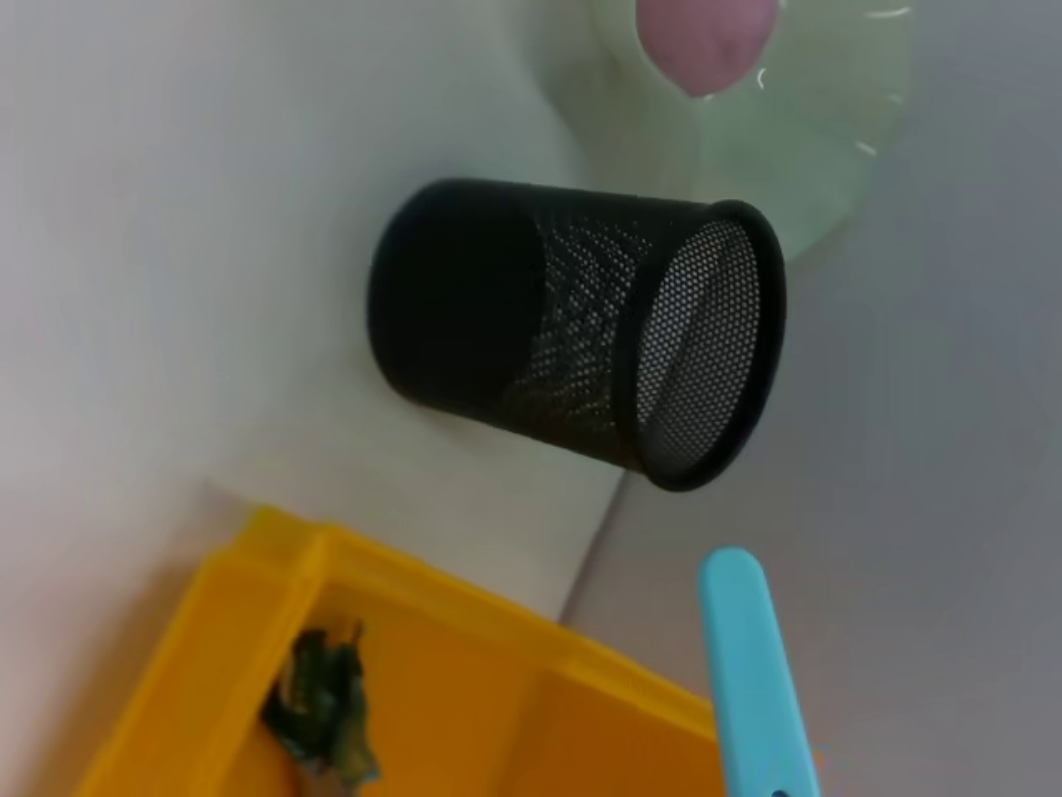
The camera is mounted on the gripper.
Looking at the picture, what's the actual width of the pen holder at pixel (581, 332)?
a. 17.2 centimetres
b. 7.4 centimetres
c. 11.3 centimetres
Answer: b
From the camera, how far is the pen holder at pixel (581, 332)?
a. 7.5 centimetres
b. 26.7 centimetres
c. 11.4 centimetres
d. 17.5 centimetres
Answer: b
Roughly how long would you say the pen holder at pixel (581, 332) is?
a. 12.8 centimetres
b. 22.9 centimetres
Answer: a
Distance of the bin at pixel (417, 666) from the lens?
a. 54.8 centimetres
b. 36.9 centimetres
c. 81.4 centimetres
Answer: b
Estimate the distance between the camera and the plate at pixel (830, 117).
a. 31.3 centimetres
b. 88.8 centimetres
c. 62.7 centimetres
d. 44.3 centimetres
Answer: d
